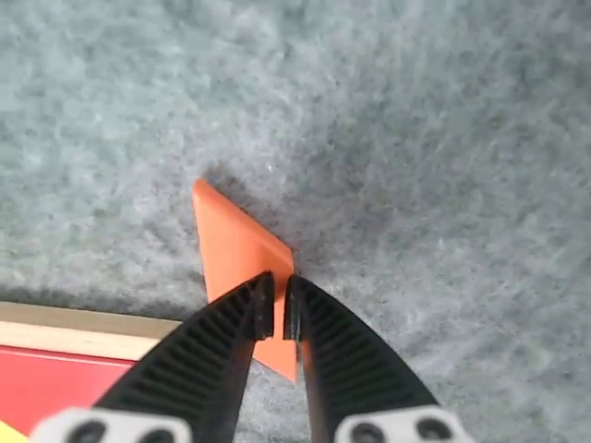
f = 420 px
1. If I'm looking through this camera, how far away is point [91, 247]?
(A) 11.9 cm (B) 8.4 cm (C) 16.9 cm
A
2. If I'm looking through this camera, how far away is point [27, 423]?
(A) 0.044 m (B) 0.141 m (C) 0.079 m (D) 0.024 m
B
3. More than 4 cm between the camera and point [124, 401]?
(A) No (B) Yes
B
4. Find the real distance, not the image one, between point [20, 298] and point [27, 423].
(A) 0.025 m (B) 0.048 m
B
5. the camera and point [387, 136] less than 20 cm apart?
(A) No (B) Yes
B
